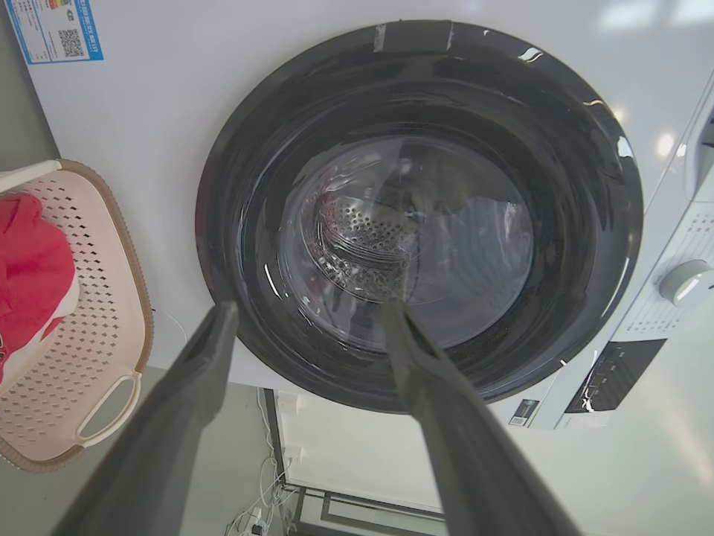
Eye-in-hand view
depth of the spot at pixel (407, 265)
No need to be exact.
484 millimetres
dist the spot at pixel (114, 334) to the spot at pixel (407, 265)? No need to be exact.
422 millimetres
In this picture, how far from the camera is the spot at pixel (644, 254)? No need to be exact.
422 millimetres
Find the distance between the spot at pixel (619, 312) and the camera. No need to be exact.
467 millimetres
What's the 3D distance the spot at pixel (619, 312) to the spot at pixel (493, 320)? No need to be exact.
145 millimetres
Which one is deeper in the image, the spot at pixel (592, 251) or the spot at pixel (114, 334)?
The spot at pixel (114, 334)
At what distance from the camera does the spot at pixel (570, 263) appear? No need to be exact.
407 millimetres
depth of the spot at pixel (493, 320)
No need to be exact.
481 millimetres
